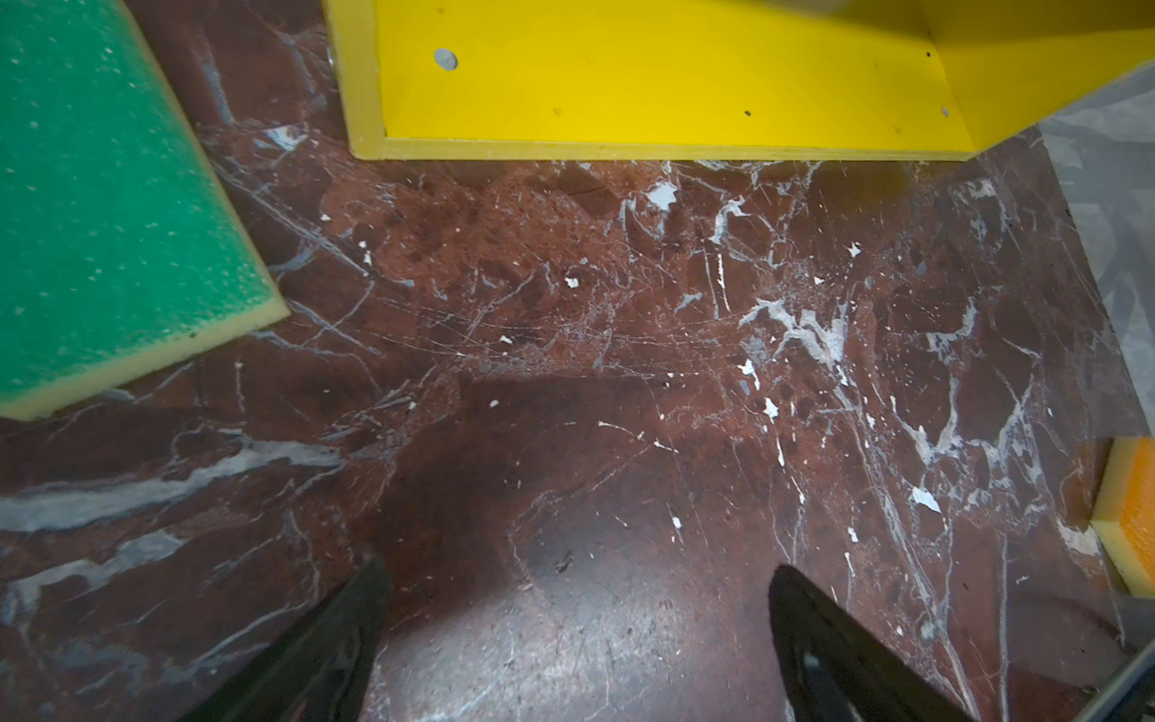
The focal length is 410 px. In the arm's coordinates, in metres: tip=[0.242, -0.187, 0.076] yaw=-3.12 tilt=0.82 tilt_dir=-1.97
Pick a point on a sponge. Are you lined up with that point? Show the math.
Sponge: at (134, 277)
Spot straight below the gripper: (501, 548)
Offset right in the picture ≈ -0.112 m
Offset up in the picture ≈ 0.076 m
Picture right, in the arm's axes = (cos(yaw), sin(yaw)) = (cos(-3.12), sin(-3.12)) = (-1.000, -0.022)
Picture up, in the arm's axes = (-sin(yaw), cos(yaw)) = (0.022, -1.000)
Move = offset right × picture right + offset up × picture up = -0.112 × (-1.000, -0.022) + 0.076 × (0.022, -1.000) = (0.114, -0.074) m
Target = tip + move = (0.242, -0.187) + (0.114, -0.074) = (0.356, -0.261) m
Length of the move = √(0.114² + (-0.074)²) = 0.136 m
Lined up (within 0.02 m)? 0.136 ≥ 0.02, so no
